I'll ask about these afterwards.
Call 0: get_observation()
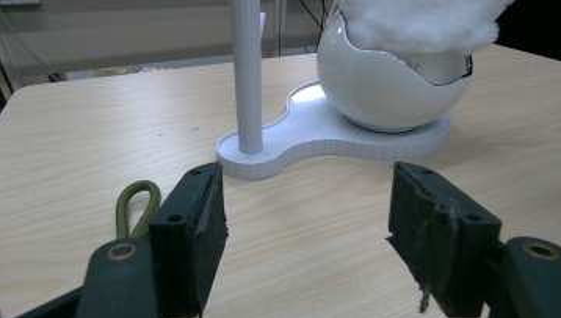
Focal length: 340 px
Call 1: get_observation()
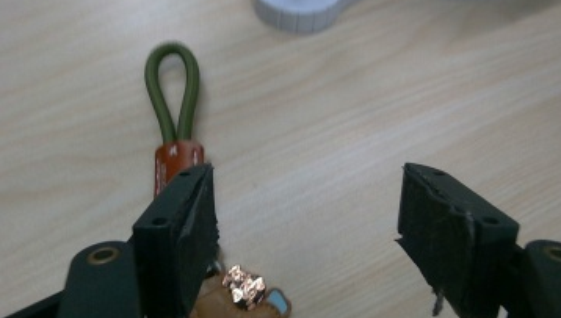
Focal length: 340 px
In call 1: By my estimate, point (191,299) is 7.5 centimeters from the camera.
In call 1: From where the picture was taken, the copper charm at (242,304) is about 14.2 centimeters away.
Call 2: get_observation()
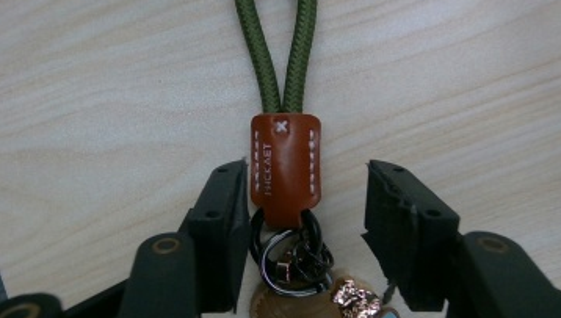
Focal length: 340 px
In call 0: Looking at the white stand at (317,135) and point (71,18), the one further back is point (71,18).
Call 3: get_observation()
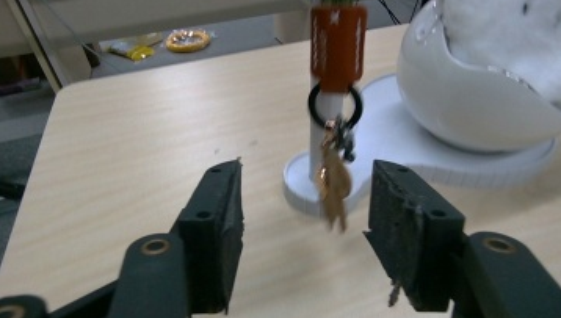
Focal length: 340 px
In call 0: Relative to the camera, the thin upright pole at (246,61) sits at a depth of 23.9 centimeters.
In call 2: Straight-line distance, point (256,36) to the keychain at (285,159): 4.7 centimeters.
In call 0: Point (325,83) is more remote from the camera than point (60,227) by 8.4 centimeters.
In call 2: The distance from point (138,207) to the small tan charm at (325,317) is 8.2 centimeters.
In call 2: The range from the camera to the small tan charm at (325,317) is 12.6 centimeters.
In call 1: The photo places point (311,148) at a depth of 17.7 centimeters.
